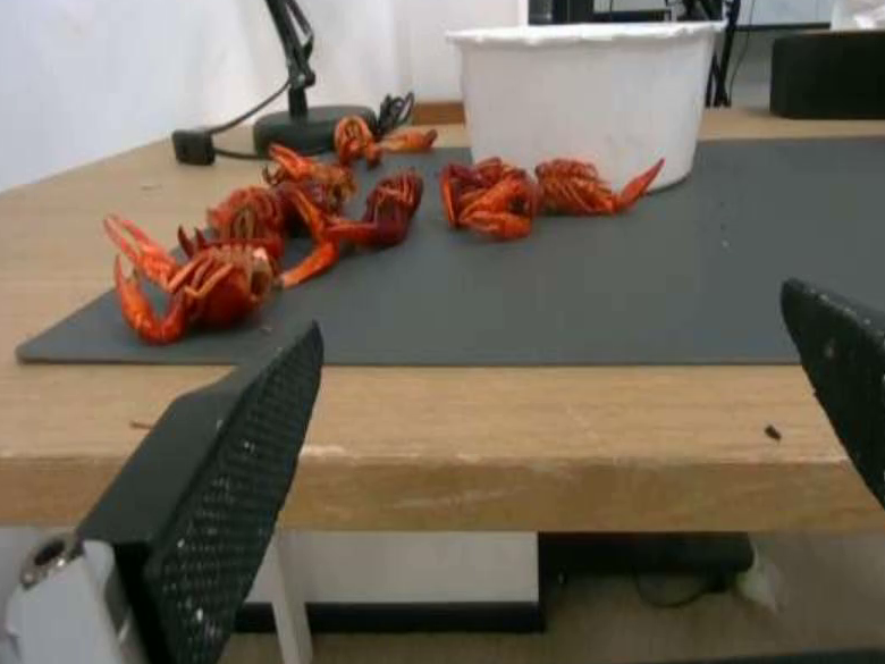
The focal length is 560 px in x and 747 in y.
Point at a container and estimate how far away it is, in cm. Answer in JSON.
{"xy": [606, 97], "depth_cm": 37.2}
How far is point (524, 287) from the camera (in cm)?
28.5
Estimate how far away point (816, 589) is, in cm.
115.5
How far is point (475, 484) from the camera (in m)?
0.181
